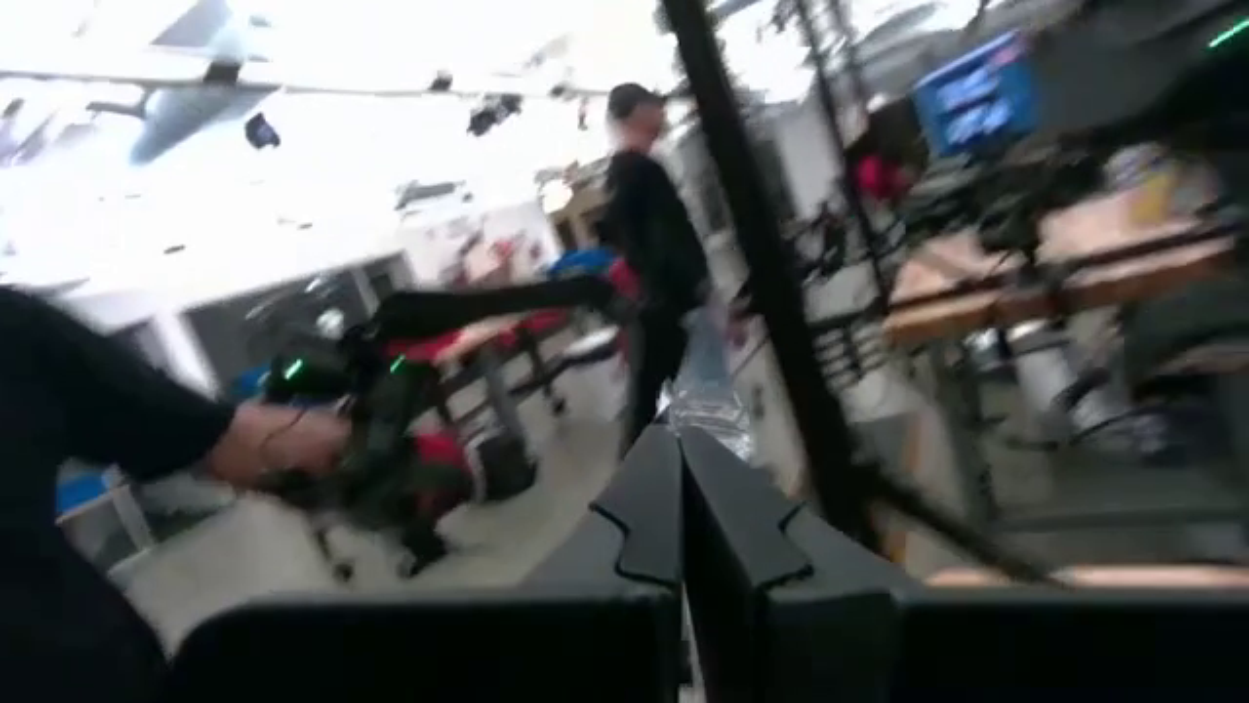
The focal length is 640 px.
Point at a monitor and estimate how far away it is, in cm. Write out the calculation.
Pixel: (978, 94)
Opposite edges: (964, 56), (995, 146)
Apparent size = √((995 - 964)² + (146 - 56)²) = 95 px
Actual size ≈ 41.4 cm
Depth = focal length · actual size / apparent size = 640 · 41.4 / 95 = 278.9 cm
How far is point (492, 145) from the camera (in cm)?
500.3
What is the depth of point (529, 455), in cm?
404.6
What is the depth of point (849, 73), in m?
2.542
